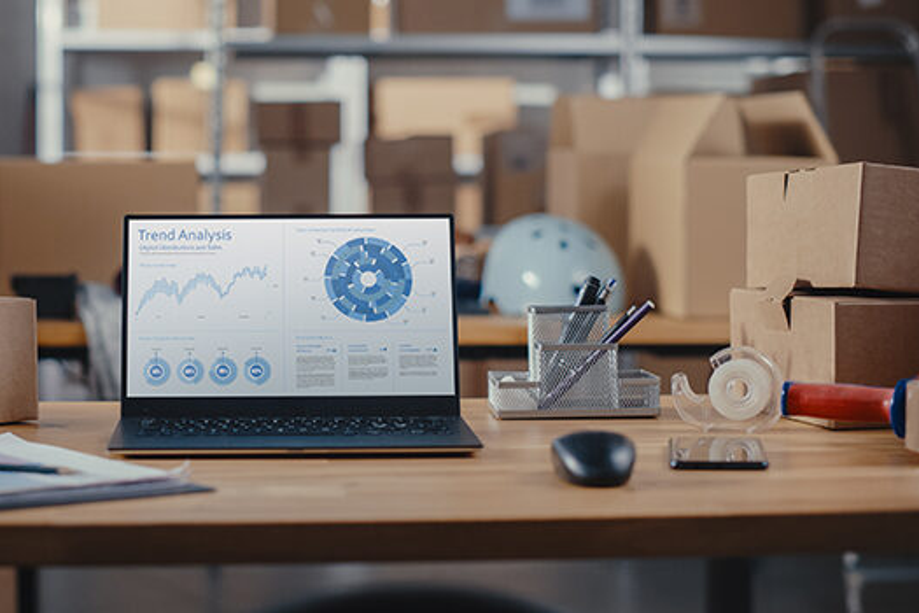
Prompt: I need the actual distance from the laptop located at (287, 335) to the laptop keyboard located at (293, 424), not the on-screen one. (in metres)
Response: about 0.09 metres

Prompt: Using depth, how far is the file organizer located at (571, 372) from the point at (4, 337)? (in metres)
Response: about 0.54 metres

Prompt: Along the viewing direction, how far away is the file organizer located at (571, 372)? (in metres)
Response: about 2.01 metres

Prompt: Give me the depth of the laptop keyboard located at (293, 424). (in metres)
Response: about 1.89 metres

